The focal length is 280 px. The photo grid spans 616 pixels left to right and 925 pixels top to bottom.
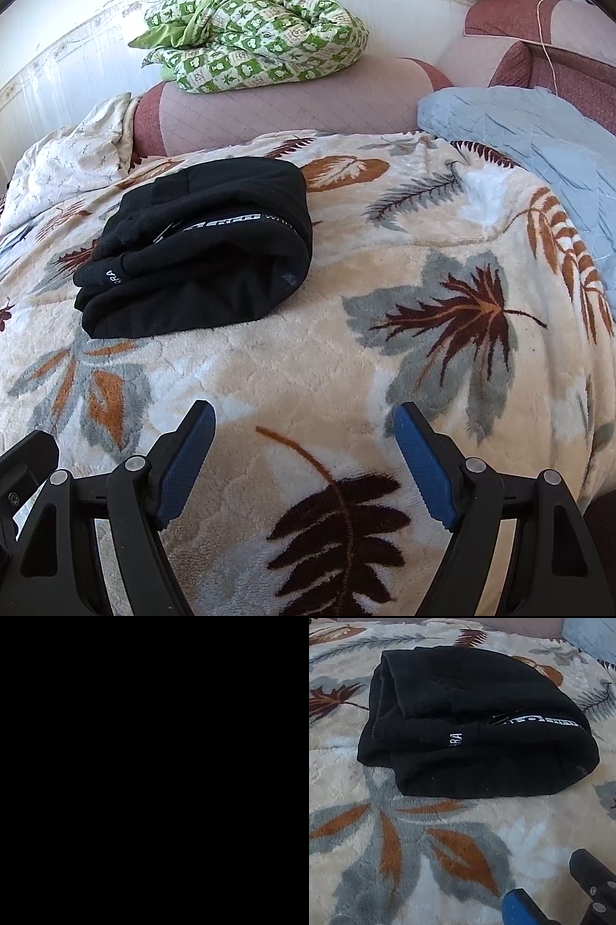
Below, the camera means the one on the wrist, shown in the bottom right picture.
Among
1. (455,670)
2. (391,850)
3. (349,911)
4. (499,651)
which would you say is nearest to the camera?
(349,911)

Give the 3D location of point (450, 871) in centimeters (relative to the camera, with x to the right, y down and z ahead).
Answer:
(-0.5, 5.8, 15.6)

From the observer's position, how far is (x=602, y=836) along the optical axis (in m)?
0.205

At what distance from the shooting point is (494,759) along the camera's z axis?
0.212 m

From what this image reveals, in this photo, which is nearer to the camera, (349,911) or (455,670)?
(349,911)

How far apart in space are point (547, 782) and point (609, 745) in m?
0.152

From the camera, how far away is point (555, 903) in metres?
0.154

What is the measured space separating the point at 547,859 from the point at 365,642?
0.416 m

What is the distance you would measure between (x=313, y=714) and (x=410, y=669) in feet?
0.363

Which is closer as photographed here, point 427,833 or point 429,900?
point 429,900

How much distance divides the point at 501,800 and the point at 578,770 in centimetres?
7.6

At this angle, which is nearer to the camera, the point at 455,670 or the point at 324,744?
the point at 324,744

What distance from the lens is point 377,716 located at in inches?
8.05

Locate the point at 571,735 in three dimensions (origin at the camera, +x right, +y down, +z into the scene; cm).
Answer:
(8.3, -2.9, 19.8)

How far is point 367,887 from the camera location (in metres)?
0.136

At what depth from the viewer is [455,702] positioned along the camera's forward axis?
19.4cm

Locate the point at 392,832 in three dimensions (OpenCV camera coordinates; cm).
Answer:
(-4.3, 3.8, 16.6)

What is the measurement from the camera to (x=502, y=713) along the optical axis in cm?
19.4

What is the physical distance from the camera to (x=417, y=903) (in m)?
0.137

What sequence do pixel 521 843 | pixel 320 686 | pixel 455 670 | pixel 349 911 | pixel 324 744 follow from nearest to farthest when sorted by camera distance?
pixel 349 911 → pixel 521 843 → pixel 324 744 → pixel 455 670 → pixel 320 686

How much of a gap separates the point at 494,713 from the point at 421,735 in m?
0.054

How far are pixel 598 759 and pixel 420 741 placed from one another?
14.8cm

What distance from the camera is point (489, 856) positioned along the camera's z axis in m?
0.169
